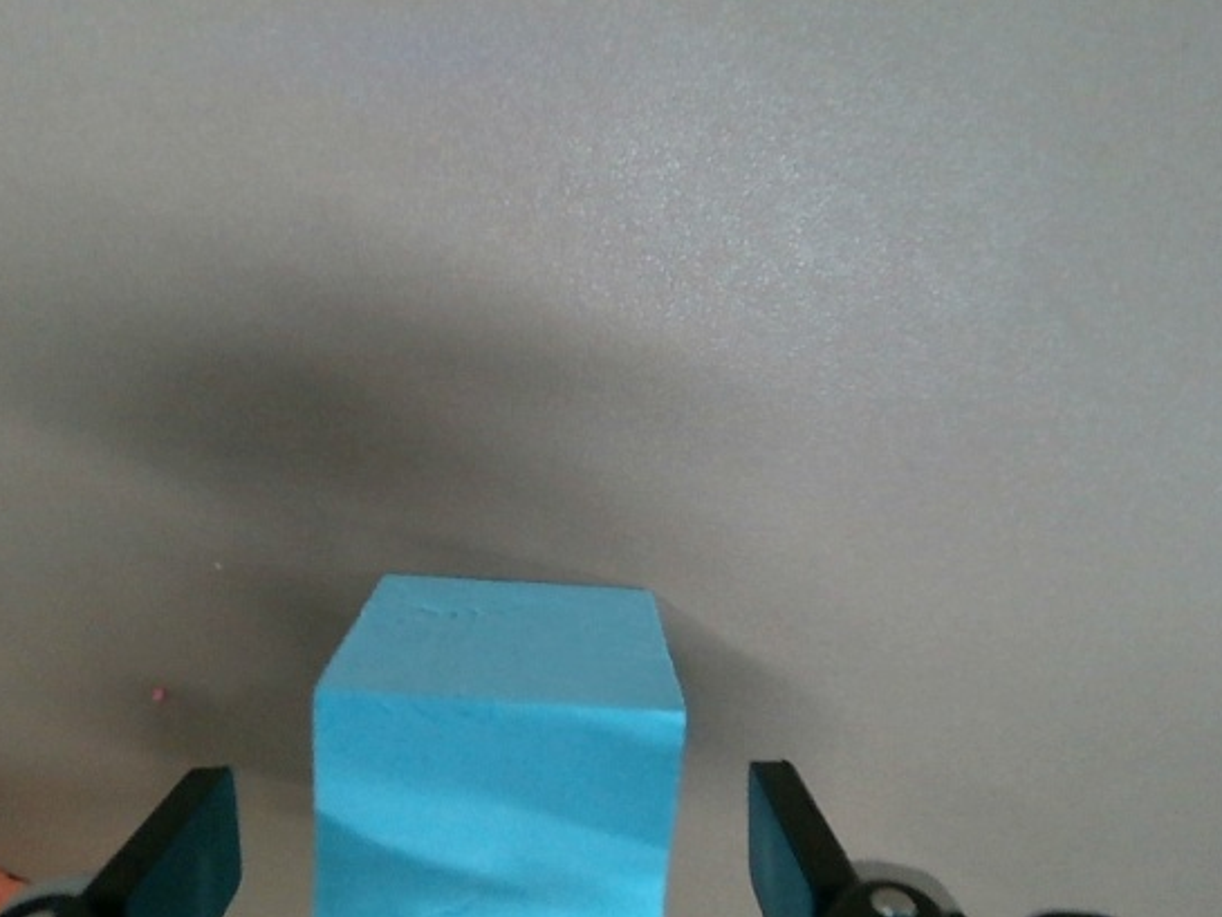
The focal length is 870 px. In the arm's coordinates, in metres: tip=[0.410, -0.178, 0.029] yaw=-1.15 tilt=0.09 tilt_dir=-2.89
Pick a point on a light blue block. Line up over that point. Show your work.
Light blue block: pixel (496, 803)
Where the gripper would land: (495, 774)
Offset right in the picture ≈ 0.001 m
Offset up in the picture ≈ 0.008 m (measured parallel to the ground, though from here the point appears below the landing spot)
Picture right, in the arm's axes = (cos(yaw), sin(yaw)) = (cos(-1.15), sin(-1.15)) = (0.408, -0.913)
Picture up, in the arm's axes = (-sin(yaw), cos(yaw)) = (0.913, 0.408)
Move = offset right × picture right + offset up × picture up = 0.001 × (0.408, -0.913) + 0.008 × (0.913, 0.408) = (0.008, 0.002) m
Target = tip + move = (0.410, -0.178) + (0.008, 0.002) = (0.418, -0.176) m
Length of the move = √(0.008² + 0.002²) = 0.008 m
Lined up before the move (within 0.02 m)? 0.008 < 0.02, so yes
